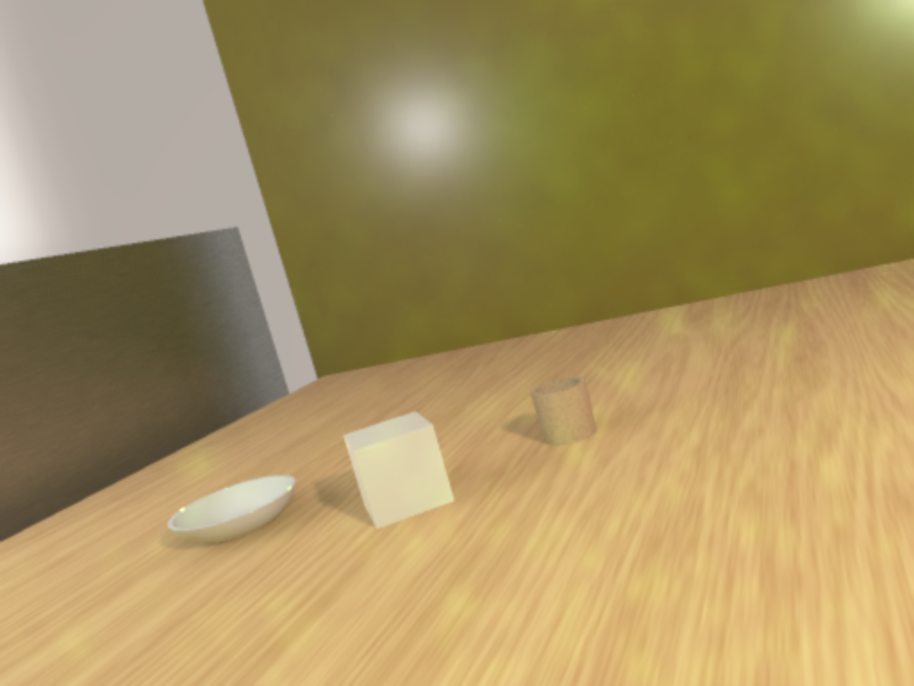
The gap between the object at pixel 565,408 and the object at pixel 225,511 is 17.4 cm.
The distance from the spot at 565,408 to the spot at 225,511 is 25.6 cm.
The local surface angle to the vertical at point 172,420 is 0°.
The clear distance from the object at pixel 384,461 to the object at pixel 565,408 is 8.0 cm.
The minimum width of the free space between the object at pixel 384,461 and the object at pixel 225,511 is 5.0 cm.
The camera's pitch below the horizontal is 8°.
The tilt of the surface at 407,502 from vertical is 0°.
